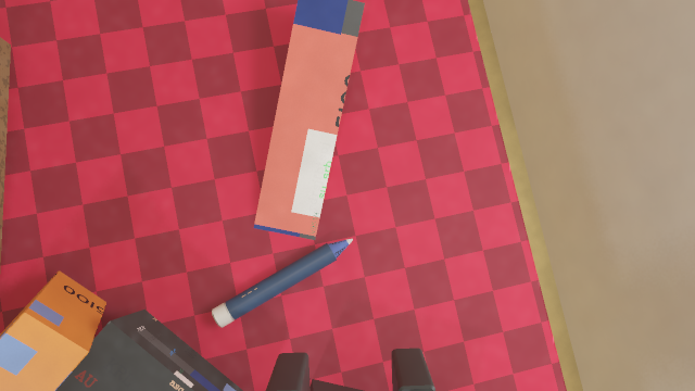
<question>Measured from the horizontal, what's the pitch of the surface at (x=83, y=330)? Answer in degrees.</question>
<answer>90</answer>
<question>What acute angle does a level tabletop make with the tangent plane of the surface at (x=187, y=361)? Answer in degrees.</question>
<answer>90</answer>
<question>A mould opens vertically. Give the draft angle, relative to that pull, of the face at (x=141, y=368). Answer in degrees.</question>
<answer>90</answer>
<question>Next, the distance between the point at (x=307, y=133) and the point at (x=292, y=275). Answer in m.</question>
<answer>0.093</answer>
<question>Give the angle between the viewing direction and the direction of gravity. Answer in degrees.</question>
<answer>9</answer>
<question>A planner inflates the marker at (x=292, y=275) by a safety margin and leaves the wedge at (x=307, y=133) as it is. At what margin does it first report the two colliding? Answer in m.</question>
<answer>0.007</answer>
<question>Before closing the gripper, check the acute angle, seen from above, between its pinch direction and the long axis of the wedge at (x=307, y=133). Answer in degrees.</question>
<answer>77</answer>
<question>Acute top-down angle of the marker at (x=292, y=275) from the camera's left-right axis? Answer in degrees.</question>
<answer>30</answer>
